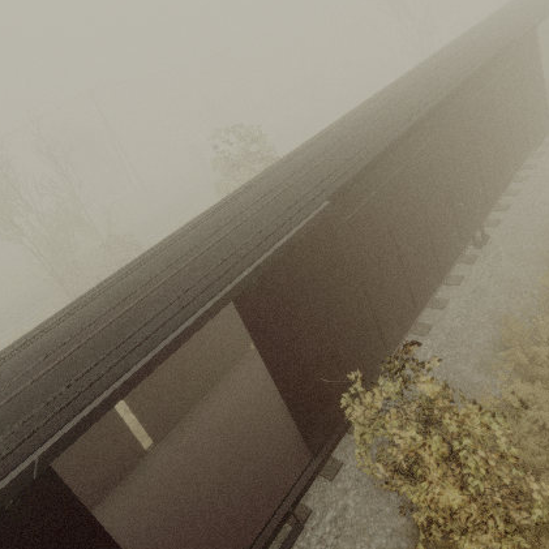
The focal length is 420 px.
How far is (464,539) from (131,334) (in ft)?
17.7

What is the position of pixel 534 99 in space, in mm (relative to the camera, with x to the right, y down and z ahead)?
(8584, -5853, 13990)

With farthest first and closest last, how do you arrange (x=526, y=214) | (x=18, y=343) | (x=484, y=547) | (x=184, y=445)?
(x=526, y=214)
(x=184, y=445)
(x=18, y=343)
(x=484, y=547)

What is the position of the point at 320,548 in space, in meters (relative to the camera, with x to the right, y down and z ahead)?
(0.73, 4.52, 7.35)

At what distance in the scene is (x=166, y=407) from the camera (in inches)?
355

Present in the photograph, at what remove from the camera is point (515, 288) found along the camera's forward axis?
429 inches

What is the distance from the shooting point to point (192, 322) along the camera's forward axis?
5.13 m

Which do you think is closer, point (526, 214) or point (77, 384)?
point (77, 384)

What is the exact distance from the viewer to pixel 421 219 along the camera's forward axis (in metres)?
9.27

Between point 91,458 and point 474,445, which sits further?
point 91,458

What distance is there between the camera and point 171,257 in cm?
672

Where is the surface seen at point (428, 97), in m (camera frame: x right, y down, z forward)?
(3.67, -4.28, 9.95)

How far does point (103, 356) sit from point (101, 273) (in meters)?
19.2

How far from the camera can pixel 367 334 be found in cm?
801

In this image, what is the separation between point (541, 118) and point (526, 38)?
2.79 metres

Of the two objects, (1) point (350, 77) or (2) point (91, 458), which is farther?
(1) point (350, 77)

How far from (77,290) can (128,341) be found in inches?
784

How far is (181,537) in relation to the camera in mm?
6877

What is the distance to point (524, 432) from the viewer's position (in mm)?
7845

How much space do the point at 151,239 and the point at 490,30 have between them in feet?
76.4

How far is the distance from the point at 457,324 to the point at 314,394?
16.9ft

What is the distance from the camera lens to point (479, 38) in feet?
44.8

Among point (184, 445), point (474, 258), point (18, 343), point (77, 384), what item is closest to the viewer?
point (77, 384)
